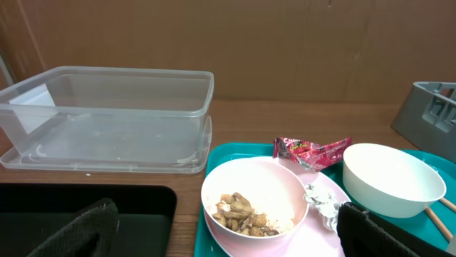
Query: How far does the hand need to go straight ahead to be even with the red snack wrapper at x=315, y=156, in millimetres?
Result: 237 mm.
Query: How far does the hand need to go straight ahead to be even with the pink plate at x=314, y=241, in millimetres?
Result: 107 mm.
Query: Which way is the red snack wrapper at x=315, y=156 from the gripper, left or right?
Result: Right.
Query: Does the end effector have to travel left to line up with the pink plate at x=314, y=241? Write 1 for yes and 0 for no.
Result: 0
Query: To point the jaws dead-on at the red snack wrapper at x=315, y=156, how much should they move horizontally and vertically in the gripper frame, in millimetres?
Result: Right by 138 mm, down by 126 mm.
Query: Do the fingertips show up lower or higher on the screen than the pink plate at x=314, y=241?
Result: Higher.
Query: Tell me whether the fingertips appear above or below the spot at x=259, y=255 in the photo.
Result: Above.
